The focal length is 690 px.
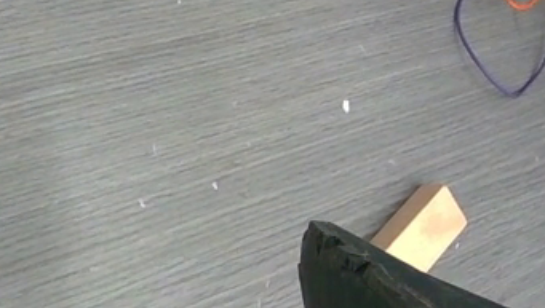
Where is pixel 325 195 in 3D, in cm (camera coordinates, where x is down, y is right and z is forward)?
(1.9, 2.2, 32.8)

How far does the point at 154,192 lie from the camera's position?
0.28 m

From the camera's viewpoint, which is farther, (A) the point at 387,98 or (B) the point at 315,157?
(A) the point at 387,98

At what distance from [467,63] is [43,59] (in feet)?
0.75

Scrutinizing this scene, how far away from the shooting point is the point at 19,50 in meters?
0.25

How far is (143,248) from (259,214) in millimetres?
57

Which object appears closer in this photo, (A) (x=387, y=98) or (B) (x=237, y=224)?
(B) (x=237, y=224)

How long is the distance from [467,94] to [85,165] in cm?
21.4

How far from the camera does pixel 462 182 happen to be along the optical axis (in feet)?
1.25

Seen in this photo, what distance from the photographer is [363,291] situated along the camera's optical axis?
117mm

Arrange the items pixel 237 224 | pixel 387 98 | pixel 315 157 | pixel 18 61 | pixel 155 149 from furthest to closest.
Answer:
pixel 387 98 > pixel 315 157 > pixel 237 224 > pixel 155 149 > pixel 18 61

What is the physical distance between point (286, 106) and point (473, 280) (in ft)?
0.47

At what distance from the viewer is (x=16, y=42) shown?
245mm

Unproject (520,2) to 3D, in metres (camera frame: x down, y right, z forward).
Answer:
(-0.083, 0.132, 0.414)

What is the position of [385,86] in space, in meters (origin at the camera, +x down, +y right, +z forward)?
(-0.033, 0.052, 0.353)

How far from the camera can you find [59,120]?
0.834 feet

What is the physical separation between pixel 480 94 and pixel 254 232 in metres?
0.16

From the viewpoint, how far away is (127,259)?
268 mm

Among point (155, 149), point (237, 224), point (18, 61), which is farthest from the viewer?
point (237, 224)

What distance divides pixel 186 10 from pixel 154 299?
0.12 meters

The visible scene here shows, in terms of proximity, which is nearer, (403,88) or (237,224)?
(237,224)

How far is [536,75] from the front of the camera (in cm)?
41.6

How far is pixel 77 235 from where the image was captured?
0.26 meters
